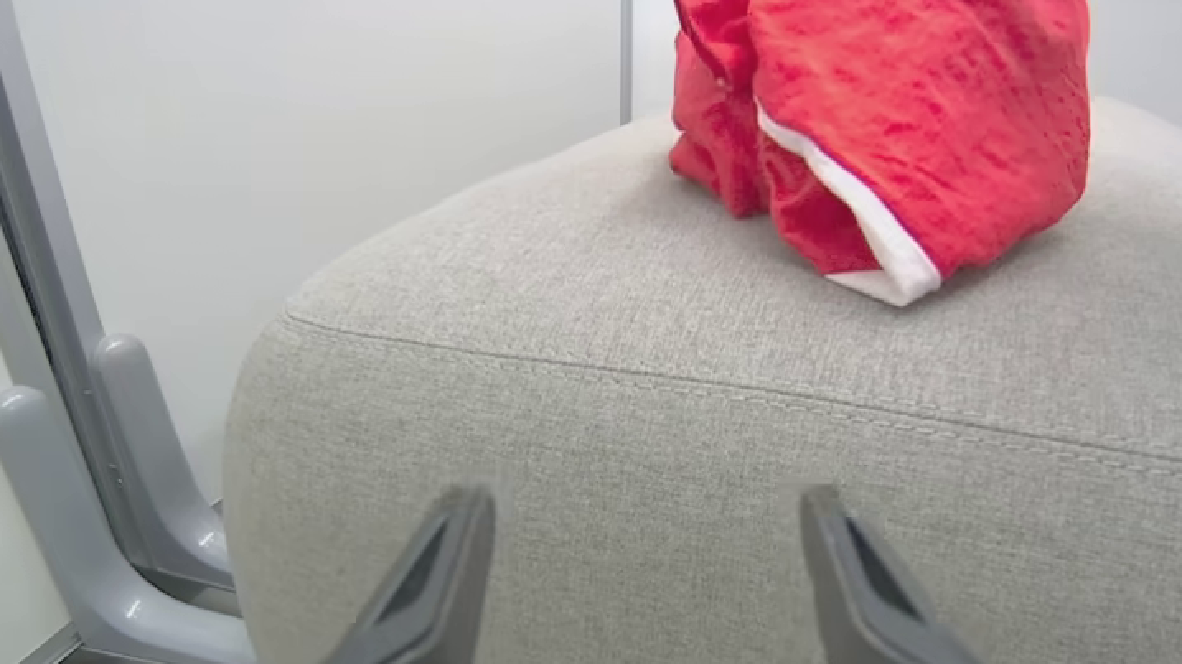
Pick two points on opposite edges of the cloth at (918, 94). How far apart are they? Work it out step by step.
True size ≈ 16.6 cm
Opposite edges: (674, 96), (1086, 93)
Apparent size = √((1086 - 674)² + (96 - 93)²) = 412 px
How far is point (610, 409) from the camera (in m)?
0.281
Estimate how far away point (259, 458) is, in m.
0.342
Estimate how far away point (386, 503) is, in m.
0.311
